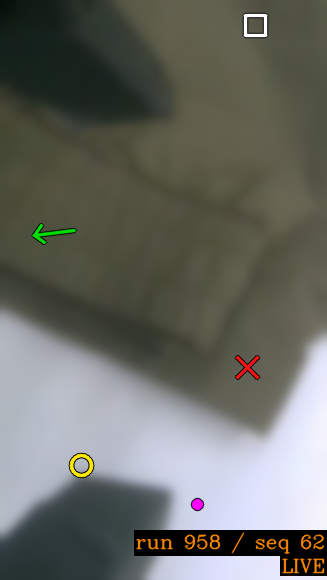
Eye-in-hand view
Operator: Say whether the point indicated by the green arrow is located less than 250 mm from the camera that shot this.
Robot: yep
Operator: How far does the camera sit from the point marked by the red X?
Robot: approx. 174 mm
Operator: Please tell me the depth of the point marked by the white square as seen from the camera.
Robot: approx. 188 mm
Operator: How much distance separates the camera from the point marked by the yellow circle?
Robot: approx. 165 mm
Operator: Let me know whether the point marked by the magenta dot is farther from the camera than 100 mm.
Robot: yep
